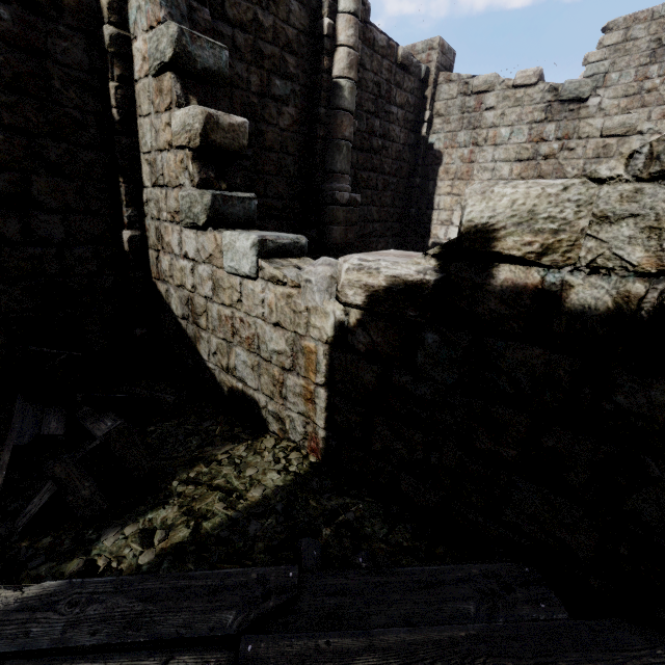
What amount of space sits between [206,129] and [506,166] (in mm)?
9227

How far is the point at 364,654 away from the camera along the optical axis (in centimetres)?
178

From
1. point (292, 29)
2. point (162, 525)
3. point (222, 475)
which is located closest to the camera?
point (162, 525)

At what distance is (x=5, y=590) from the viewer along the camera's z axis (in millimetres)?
2045

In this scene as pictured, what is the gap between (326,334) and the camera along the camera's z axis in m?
3.23

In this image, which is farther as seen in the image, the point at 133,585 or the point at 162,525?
the point at 162,525

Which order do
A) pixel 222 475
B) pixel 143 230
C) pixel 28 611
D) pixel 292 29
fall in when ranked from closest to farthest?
pixel 28 611 < pixel 222 475 < pixel 143 230 < pixel 292 29

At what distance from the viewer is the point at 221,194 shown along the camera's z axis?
13.9 feet

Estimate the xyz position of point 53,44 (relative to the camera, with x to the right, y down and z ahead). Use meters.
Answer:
(-3.67, -3.79, 4.38)

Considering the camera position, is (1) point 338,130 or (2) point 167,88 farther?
(1) point 338,130

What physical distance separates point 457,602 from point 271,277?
3098 mm

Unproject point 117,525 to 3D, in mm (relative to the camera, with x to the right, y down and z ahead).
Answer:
(-1814, 1629, 2811)

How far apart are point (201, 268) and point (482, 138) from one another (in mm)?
9919

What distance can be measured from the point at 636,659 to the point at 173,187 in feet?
20.2

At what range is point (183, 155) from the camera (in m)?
4.33

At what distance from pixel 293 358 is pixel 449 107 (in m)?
11.1

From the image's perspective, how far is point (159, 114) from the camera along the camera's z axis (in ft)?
15.0

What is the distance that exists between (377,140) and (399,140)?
1199 millimetres

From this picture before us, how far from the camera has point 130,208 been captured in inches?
207

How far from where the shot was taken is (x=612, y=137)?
8328 mm

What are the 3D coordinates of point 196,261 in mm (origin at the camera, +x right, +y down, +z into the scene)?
(-1870, -982, 4586)

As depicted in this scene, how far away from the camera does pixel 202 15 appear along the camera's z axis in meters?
4.54

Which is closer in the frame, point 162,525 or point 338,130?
point 162,525
